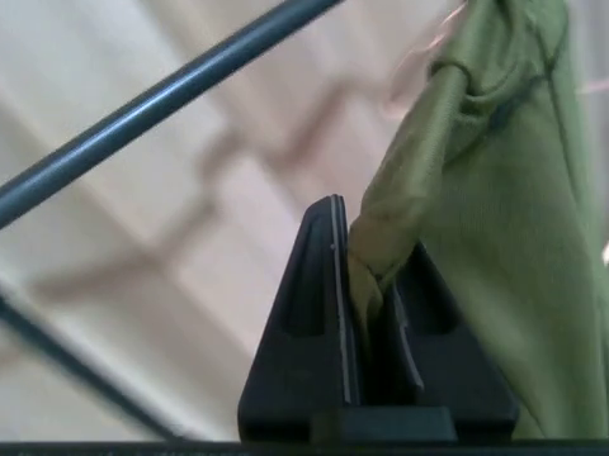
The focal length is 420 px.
Which of the surface at x=78, y=80 or the surface at x=221, y=166 is the shorter distance from the camera? Looks like the surface at x=78, y=80.
Measure how far the surface at x=391, y=50 and the surface at x=58, y=139 are from each other. That's roughly 36.4 centimetres.
Is the surface at x=0, y=66 nearer than 60 centimetres to the camera or not? Yes or no? Yes
closer one? the surface at x=156, y=269 / the surface at x=58, y=139 That's the surface at x=58, y=139.
How much distance separates the camera from the surface at x=127, y=164? The surface at x=127, y=164 sits about 44.3 centimetres away.
